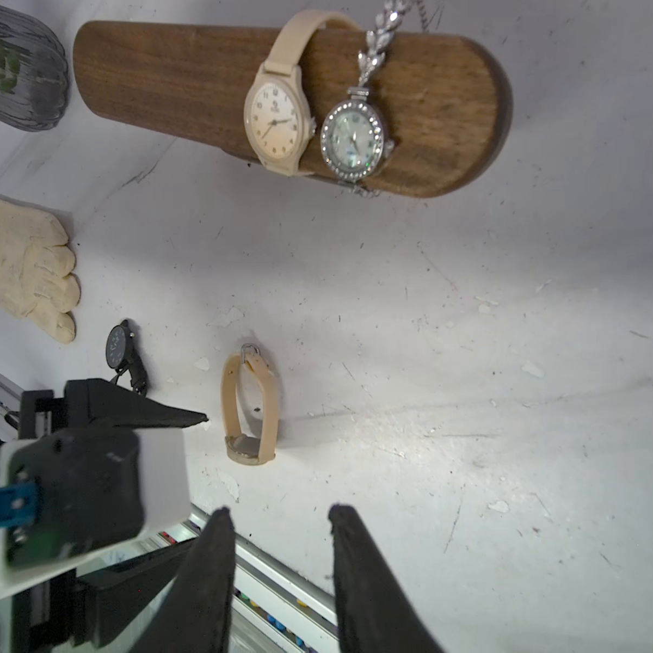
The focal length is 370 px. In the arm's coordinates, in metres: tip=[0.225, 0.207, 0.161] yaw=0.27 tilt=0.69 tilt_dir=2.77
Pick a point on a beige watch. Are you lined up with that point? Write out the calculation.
Beige watch: at (277, 114)
Where the gripper would land if it went straight down: (418, 394)
Error right in the image ≈ -0.038 m
Error up in the image ≈ 0.125 m
Image right, in the arm's axes = (cos(yaw), sin(yaw)) = (cos(0.27), sin(0.27)) = (0.964, 0.267)
Image up, in the arm's axes = (-sin(yaw), cos(yaw)) = (-0.267, 0.964)
Move = error right × image right + error up × image up = -0.038 × (0.964, 0.267) + 0.125 × (-0.267, 0.964) = (-0.070, 0.110) m
Target = tip + move = (0.225, 0.207) + (-0.070, 0.110) = (0.155, 0.317) m
Distance to move = √((-0.070)² + 0.110²) = 0.130 m
Lined up (within 0.02 m)? 0.130 ≥ 0.02, so no
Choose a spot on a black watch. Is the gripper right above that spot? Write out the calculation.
Black watch: at (121, 355)
Where the gripper would land if it went straight down: (418, 394)
Error right in the image ≈ -0.268 m
Error up in the image ≈ -0.002 m
Image right, in the arm's axes = (cos(yaw), sin(yaw)) = (cos(0.27), sin(0.27)) = (0.964, 0.267)
Image up, in the arm's axes = (-sin(yaw), cos(yaw)) = (-0.267, 0.964)
Move = error right × image right + error up × image up = -0.268 × (0.964, 0.267) + (-0.002) × (-0.267, 0.964) = (-0.258, -0.073) m
Target = tip + move = (0.225, 0.207) + (-0.258, -0.073) = (-0.033, 0.134) m
Distance to move = √((-0.258)² + (-0.073)²) = 0.268 m
Lined up (within 0.02 m)? 0.268 ≥ 0.02, so no
